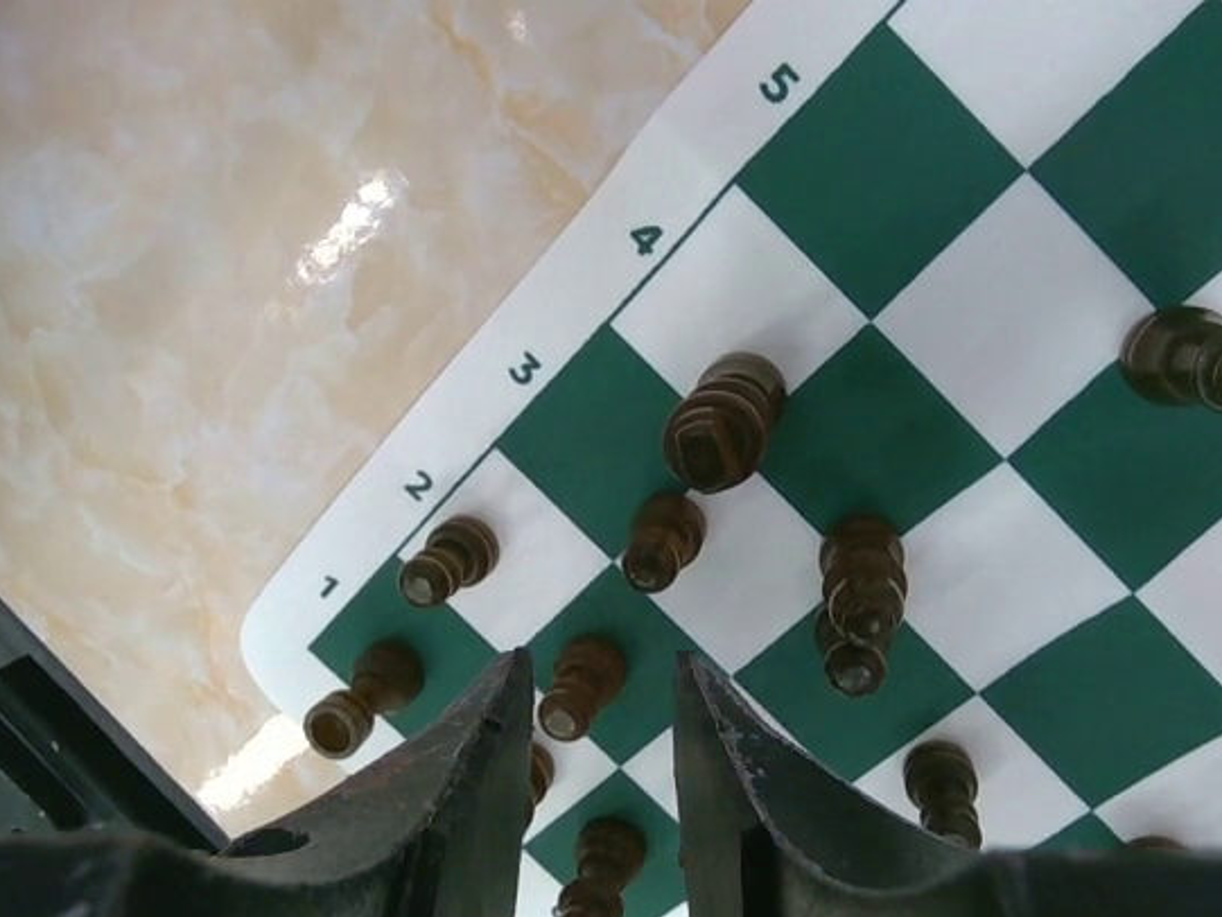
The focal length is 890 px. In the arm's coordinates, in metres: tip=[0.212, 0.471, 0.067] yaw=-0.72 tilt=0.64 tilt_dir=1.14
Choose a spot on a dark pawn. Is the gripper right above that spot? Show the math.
Dark pawn: pixel (581, 685)
Spot straight below the gripper: (653, 583)
Error right in the image ≈ -0.012 m
Error up in the image ≈ -0.018 m
Image right, in the arm's axes = (cos(yaw), sin(yaw)) = (cos(-0.72), sin(-0.72)) = (0.752, -0.659)
Image up, in the arm's axes = (-sin(yaw), cos(yaw)) = (0.659, 0.752)
Move = error right × image right + error up × image up = -0.012 × (0.752, -0.659) + (-0.018) × (0.659, 0.752) = (-0.021, -0.006) m
New position = tip + move = (0.212, 0.471) + (-0.021, -0.006) = (0.191, 0.465) m
Length of the move = √((-0.021)² + (-0.006)²) = 0.022 m
Lined up (within 0.02 m)? 0.022 ≥ 0.02, so no
